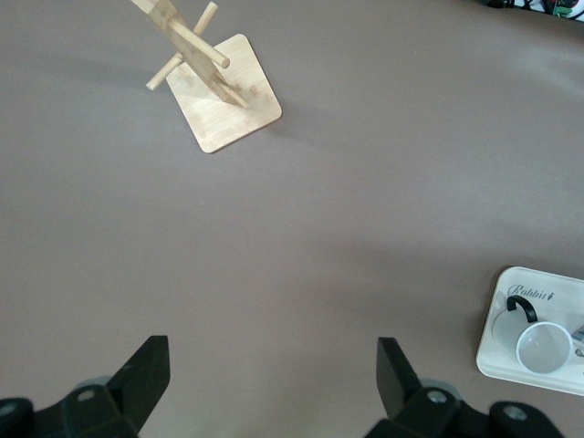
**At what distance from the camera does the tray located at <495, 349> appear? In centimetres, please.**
Roughly 66.9 cm.

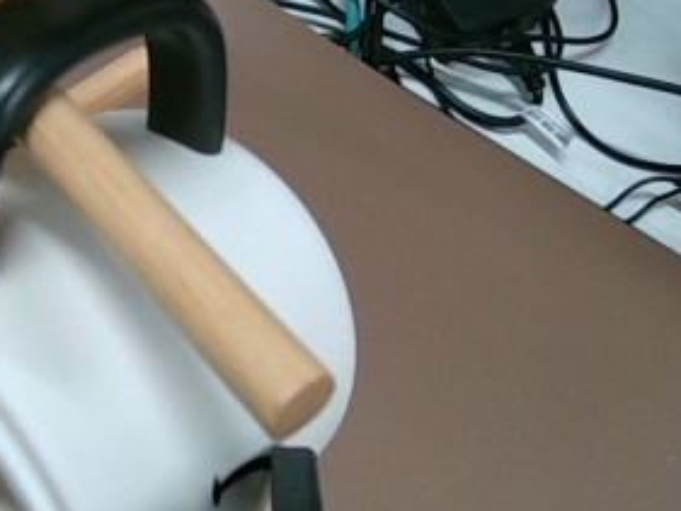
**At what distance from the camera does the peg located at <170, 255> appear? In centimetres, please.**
Roughly 11.0 cm.

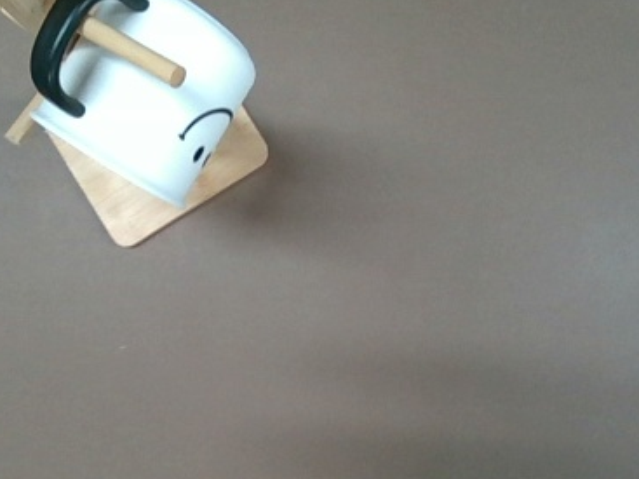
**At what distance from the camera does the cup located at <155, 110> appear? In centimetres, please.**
Roughly 32.4 cm.

